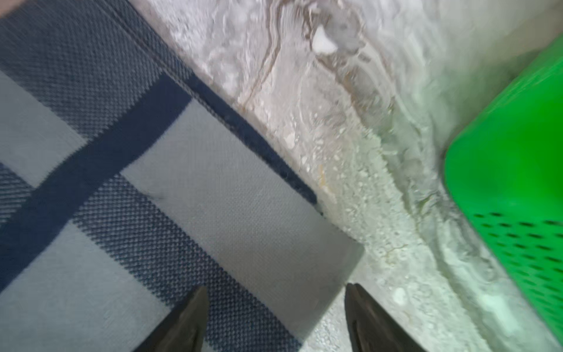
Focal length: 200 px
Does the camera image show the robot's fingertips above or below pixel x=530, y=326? above
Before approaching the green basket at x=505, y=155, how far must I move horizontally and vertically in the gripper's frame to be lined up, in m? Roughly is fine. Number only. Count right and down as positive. [+0.12, -0.05]
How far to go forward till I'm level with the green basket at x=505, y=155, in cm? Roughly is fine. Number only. 4
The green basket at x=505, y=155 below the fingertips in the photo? no
